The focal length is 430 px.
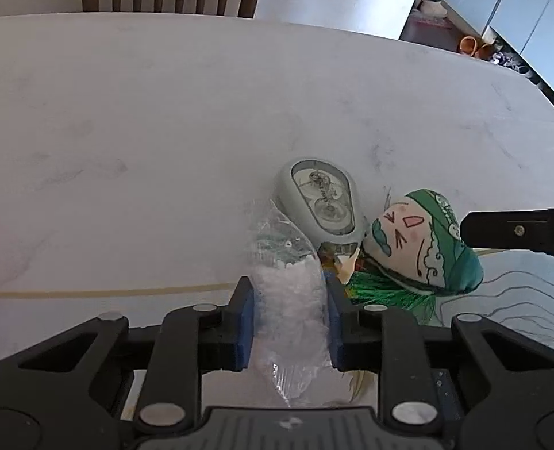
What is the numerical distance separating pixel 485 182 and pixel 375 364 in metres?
0.30

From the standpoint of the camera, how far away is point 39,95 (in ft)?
0.96

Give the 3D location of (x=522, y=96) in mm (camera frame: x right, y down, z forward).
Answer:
(313, -157, 467)

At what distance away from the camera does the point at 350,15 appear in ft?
3.85

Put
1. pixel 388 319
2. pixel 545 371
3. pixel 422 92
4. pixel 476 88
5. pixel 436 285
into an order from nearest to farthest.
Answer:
pixel 545 371 < pixel 388 319 < pixel 436 285 < pixel 422 92 < pixel 476 88

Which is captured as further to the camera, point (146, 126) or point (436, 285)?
point (146, 126)

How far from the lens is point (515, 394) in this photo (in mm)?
61

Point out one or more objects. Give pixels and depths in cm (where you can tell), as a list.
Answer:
- grey oval case (323, 203): 25.7 cm
- crinkled clear plastic bag (288, 296)
- white marble table (179, 100): 32.0 cm

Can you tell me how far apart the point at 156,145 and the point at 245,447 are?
26.0 centimetres

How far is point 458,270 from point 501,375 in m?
0.17

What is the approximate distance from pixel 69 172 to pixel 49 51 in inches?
6.06

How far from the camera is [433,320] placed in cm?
25.0

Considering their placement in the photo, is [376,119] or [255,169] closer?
[255,169]

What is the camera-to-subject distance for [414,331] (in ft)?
0.29

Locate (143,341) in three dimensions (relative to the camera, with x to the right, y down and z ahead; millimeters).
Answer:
(-31, 27, 94)

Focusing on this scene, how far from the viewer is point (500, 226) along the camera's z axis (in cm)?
15.3

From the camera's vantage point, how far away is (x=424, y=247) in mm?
233

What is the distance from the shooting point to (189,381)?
2.88 inches
